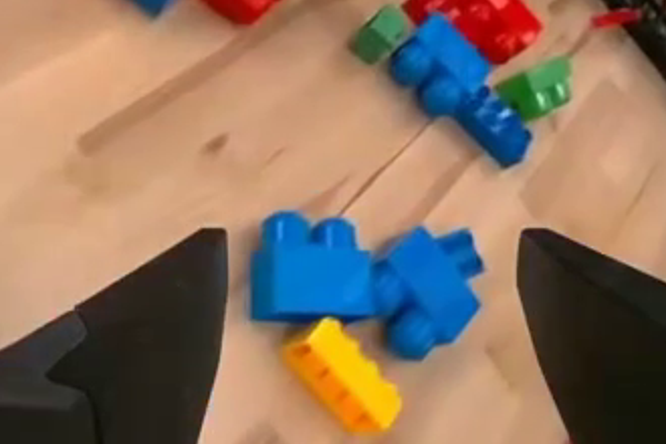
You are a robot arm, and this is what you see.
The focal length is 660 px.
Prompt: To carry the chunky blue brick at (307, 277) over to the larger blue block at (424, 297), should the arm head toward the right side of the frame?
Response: Yes.

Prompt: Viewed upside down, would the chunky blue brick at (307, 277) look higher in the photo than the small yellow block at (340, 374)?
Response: No.

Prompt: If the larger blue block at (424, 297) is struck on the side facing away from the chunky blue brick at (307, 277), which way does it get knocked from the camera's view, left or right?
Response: Left.

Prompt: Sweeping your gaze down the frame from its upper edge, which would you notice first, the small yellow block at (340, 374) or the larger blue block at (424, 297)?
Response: The larger blue block.

